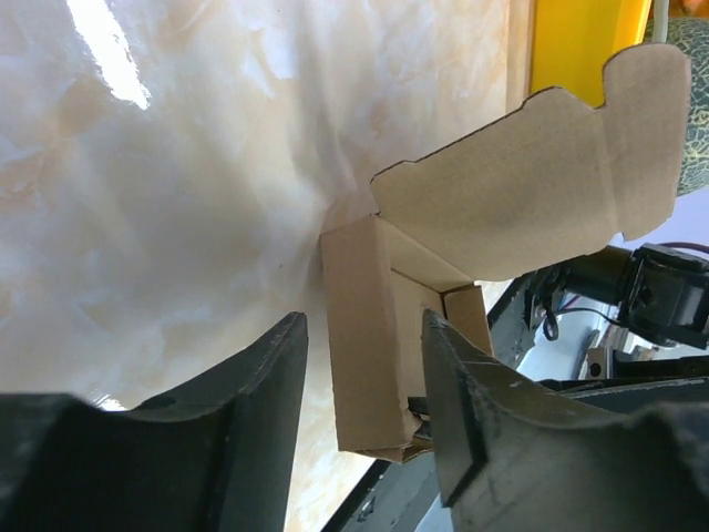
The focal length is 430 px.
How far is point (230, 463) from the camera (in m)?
0.068
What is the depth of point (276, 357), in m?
0.102
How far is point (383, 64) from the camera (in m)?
0.174
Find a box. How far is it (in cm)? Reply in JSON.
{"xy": [535, 191], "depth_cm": 15.1}
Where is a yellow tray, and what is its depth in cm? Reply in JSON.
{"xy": [579, 33], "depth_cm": 24.7}
